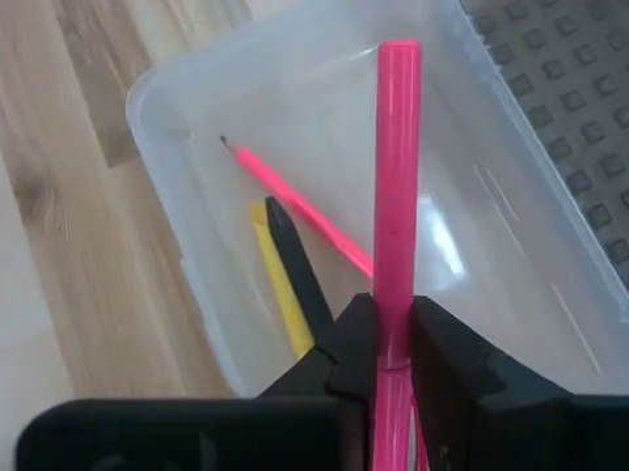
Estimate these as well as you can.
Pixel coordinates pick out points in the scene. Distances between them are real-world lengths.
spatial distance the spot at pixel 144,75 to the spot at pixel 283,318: 13 centimetres.
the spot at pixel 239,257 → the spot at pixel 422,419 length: 12 centimetres.
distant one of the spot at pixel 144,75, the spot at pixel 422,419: The spot at pixel 144,75.
